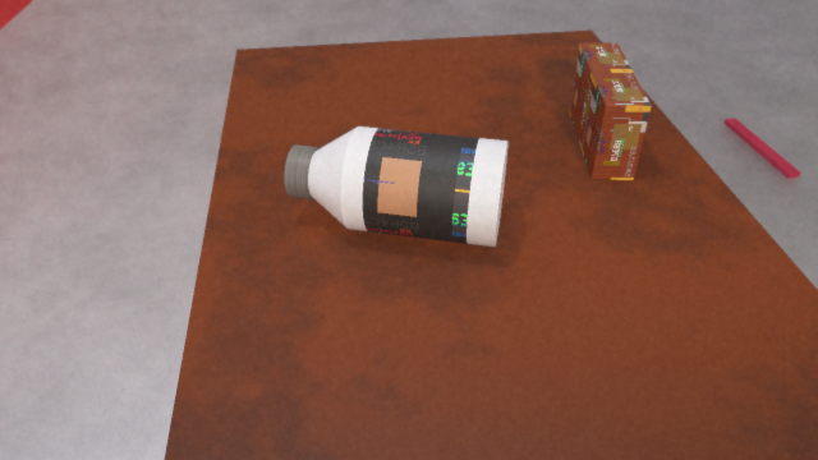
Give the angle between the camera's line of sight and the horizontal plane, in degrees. Approx. 38 deg.
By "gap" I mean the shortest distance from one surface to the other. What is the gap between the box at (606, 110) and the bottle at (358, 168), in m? Approx. 0.065 m.
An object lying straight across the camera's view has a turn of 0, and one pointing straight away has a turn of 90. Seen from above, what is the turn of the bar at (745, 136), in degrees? Approx. 78 deg.
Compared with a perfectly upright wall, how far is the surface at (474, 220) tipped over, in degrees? Approx. 4 deg.
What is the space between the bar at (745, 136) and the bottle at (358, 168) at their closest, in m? Approx. 0.188 m.
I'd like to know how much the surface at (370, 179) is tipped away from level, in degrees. Approx. 55 deg.
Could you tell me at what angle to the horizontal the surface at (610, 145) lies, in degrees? Approx. 90 deg.
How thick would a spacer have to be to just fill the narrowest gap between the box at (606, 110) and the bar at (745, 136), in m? Approx. 0.082 m.
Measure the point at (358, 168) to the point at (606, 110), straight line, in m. Approx. 0.155 m.
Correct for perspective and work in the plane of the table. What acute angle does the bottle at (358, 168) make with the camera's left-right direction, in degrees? Approx. 11 deg.
